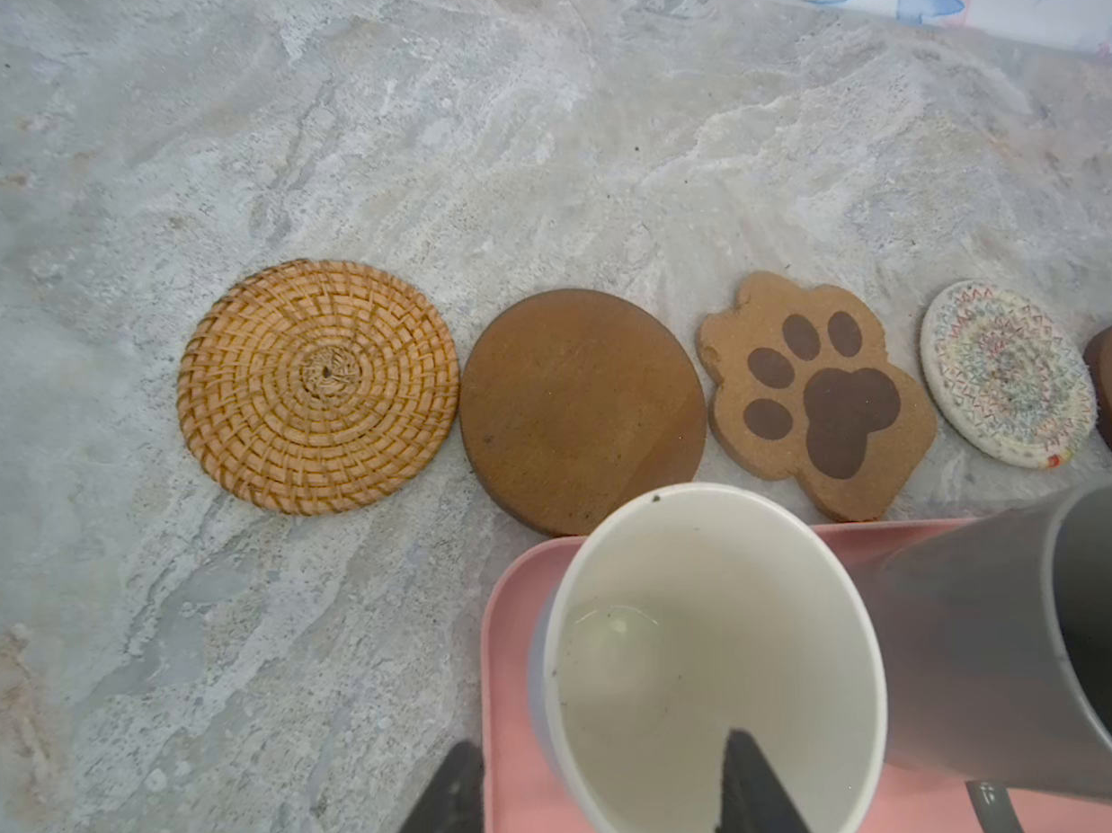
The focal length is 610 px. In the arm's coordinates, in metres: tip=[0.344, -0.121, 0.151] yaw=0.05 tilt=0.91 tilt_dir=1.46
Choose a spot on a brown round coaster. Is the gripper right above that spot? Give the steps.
Brown round coaster: at (315, 385)
Spot straight below the gripper: (556, 764)
Offset right in the image ≈ -0.086 m
Offset up in the image ≈ 0.124 m
Image right, in the arm's axes = (cos(yaw), sin(yaw)) = (cos(0.05), sin(0.05)) = (0.999, 0.050)
Image up, in the arm's axes = (-sin(yaw), cos(yaw)) = (-0.050, 0.999)
Move = offset right × image right + offset up × image up = -0.086 × (0.999, 0.050) + 0.124 × (-0.050, 0.999) = (-0.092, 0.120) m
Goal = tip + move = (0.344, -0.121) + (-0.092, 0.120) = (0.252, -0.001) m
Length of the move = √((-0.092)² + 0.120²) = 0.151 m
Lined up (within 0.02 m)? 0.151 ≥ 0.02, so no
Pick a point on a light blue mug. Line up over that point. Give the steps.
Light blue mug: at (706, 625)
Spot straight below the gripper: (556, 764)
Offset right in the image ≈ 0.062 m
Offset up in the image ≈ 0.035 m
Image right, in the arm's axes = (cos(yaw), sin(yaw)) = (cos(0.05), sin(0.05)) = (0.999, 0.050)
Image up, in the arm's axes = (-sin(yaw), cos(yaw)) = (-0.050, 0.999)
Move = offset right × image right + offset up × image up = 0.062 × (0.999, 0.050) + 0.035 × (-0.050, 0.999) = (0.060, 0.038) m
Goal = tip + move = (0.344, -0.121) + (0.060, 0.038) = (0.404, -0.083) m
Length of the move = √(0.060² + 0.038²) = 0.071 m
Lined up before moving (within 0.02 m)? 0.071 ≥ 0.02, so no
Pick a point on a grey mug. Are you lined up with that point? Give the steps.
Grey mug: at (1095, 667)
Spot straight below the gripper: (556, 764)
Offset right in the image ≈ 0.192 m
Offset up in the image ≈ 0.021 m
Image right, in the arm's axes = (cos(yaw), sin(yaw)) = (cos(0.05), sin(0.05)) = (0.999, 0.050)
Image up, in the arm's axes = (-sin(yaw), cos(yaw)) = (-0.050, 0.999)
Move = offset right × image right + offset up × image up = 0.192 × (0.999, 0.050) + 0.021 × (-0.050, 0.999) = (0.191, 0.031) m
Goal = tip + move = (0.344, -0.121) + (0.191, 0.031) = (0.535, -0.090) m
Length of the move = √(0.191² + 0.031²) = 0.193 m
Lined up (within 0.02 m)? 0.193 ≥ 0.02, so no
